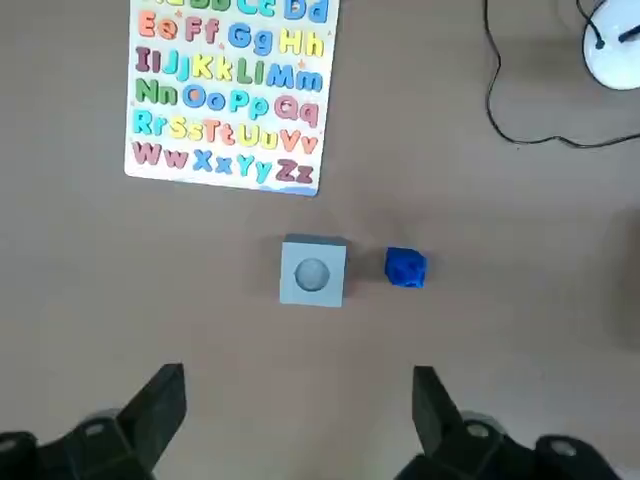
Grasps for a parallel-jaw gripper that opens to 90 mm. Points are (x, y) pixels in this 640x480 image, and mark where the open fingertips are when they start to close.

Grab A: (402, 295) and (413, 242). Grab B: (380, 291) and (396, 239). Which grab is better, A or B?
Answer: A

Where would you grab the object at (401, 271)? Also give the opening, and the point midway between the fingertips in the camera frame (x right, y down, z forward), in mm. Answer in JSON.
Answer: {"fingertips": [[384, 269], [430, 269]], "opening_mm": 67, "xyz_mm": [125, 35, 569]}

